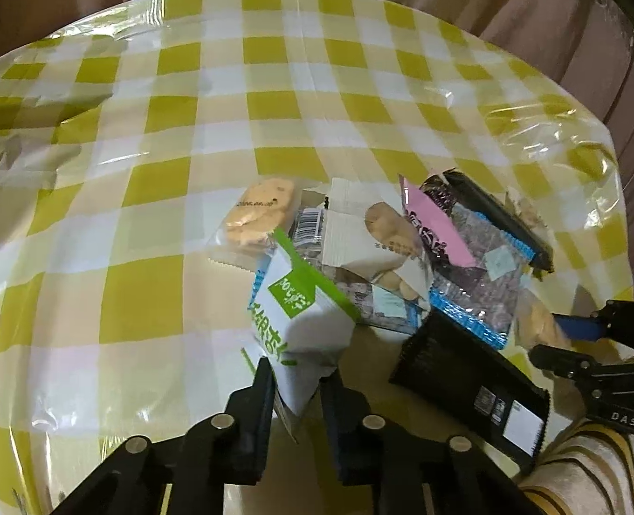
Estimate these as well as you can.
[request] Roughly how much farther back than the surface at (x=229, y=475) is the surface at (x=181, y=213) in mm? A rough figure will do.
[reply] ~133 millimeters
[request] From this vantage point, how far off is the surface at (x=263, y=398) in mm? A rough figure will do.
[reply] ~86 millimeters
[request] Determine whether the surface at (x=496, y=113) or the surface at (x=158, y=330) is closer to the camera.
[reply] the surface at (x=158, y=330)
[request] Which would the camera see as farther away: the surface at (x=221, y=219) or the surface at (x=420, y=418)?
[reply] the surface at (x=221, y=219)
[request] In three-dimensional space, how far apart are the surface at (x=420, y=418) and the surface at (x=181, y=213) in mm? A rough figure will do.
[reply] ~205 millimeters
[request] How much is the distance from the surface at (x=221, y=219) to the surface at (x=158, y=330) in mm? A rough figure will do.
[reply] ~87 millimeters
